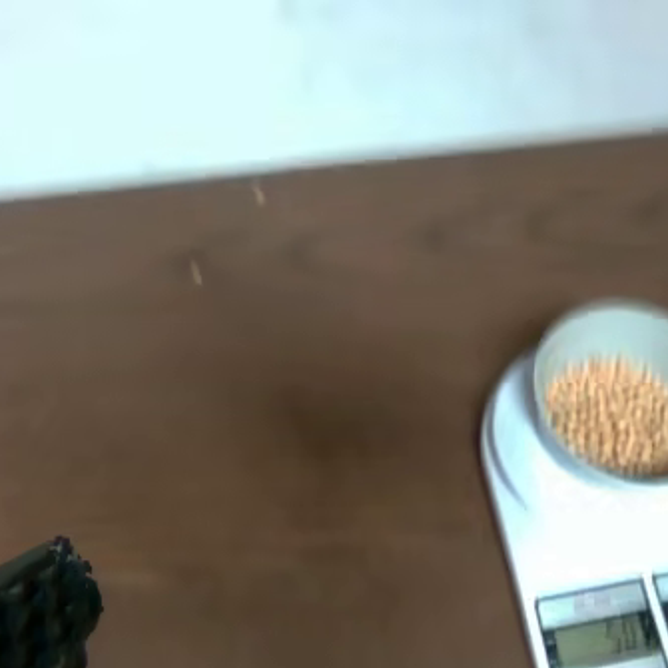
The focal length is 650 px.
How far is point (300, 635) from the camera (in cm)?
38.0
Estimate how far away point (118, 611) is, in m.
0.383
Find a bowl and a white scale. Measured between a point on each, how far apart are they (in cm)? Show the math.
Bowl: pixel (611, 330), depth ≈ 41.6 cm
White scale: pixel (603, 545), depth ≈ 38.8 cm
Gap across the image ≈ 13.1 cm
Depth gap = 41.6 − 38.8 = 2.8 cm
Total distance = √(gap across the image² + depth gap²) = √(13.1² + 2.8²) = 13.4 cm
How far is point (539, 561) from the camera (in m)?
0.384
